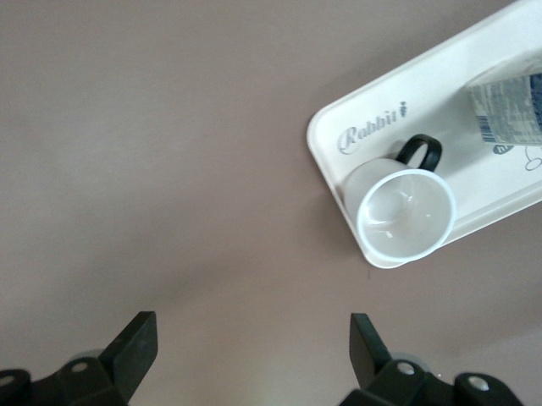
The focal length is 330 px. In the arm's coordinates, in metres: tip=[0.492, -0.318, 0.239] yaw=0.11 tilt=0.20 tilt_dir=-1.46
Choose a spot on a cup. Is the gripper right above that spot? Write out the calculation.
Cup: pixel (406, 212)
Where the gripper would land: (264, 199)
Error right in the image ≈ 0.173 m
Error up in the image ≈ -0.019 m
Image right, in the arm's axes = (cos(yaw), sin(yaw)) = (cos(0.11), sin(0.11)) = (0.994, 0.110)
Image up, in the arm's axes = (-sin(yaw), cos(yaw)) = (-0.110, 0.994)
Move = error right · image right + error up · image up = 0.173 · (0.994, 0.110) + (-0.019) · (-0.110, 0.994) = (0.174, 0.000) m
Target = tip + move = (0.492, -0.318) + (0.174, 0.000) = (0.666, -0.318) m
Length of the move = √(0.174² + 0.000²) = 0.174 m
Lined up (within 0.02 m)? 0.174 ≥ 0.02, so no
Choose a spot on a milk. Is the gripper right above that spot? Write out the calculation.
Milk: pixel (508, 105)
Where the gripper would land: (264, 199)
Error right in the image ≈ 0.228 m
Error up in the image ≈ 0.106 m
Image right, in the arm's axes = (cos(yaw), sin(yaw)) = (cos(0.11), sin(0.11)) = (0.994, 0.110)
Image up, in the arm's axes = (-sin(yaw), cos(yaw)) = (-0.110, 0.994)
Move = error right · image right + error up · image up = 0.228 · (0.994, 0.110) + 0.106 · (-0.110, 0.994) = (0.215, 0.130) m
Target = tip + move = (0.492, -0.318) + (0.215, 0.130) = (0.707, -0.188) m
Length of the move = √(0.215² + 0.130²) = 0.251 m
Lined up (within 0.02 m)? 0.251 ≥ 0.02, so no
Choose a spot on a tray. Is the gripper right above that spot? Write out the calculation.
Tray: pixel (326, 127)
Where the gripper would land: (264, 199)
Error right in the image ≈ 0.072 m
Error up in the image ≈ 0.085 m
Image right, in the arm's axes = (cos(yaw), sin(yaw)) = (cos(0.11), sin(0.11)) = (0.994, 0.110)
Image up, in the arm's axes = (-sin(yaw), cos(yaw)) = (-0.110, 0.994)
Move = error right · image right + error up · image up = 0.072 · (0.994, 0.110) + 0.085 · (-0.110, 0.994) = (0.062, 0.092) m
Target = tip + move = (0.492, -0.318) + (0.062, 0.092) = (0.554, -0.226) m
Length of the move = √(0.062² + 0.092²) = 0.111 m
Lined up (within 0.02 m)? 0.111 ≥ 0.02, so no
